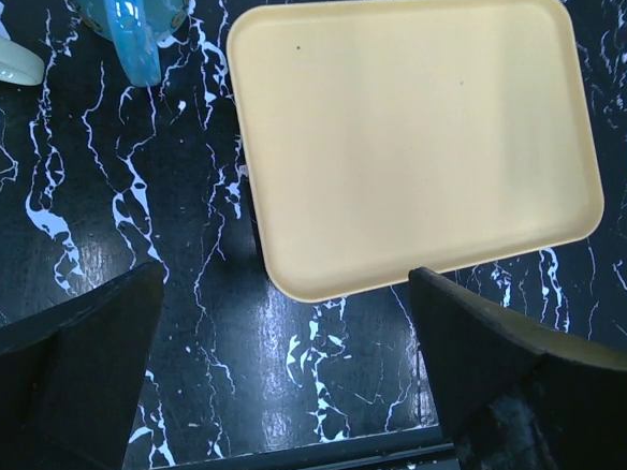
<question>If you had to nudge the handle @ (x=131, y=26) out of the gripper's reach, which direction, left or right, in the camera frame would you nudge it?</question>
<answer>left</answer>
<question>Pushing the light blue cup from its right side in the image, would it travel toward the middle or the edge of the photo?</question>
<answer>the edge</answer>
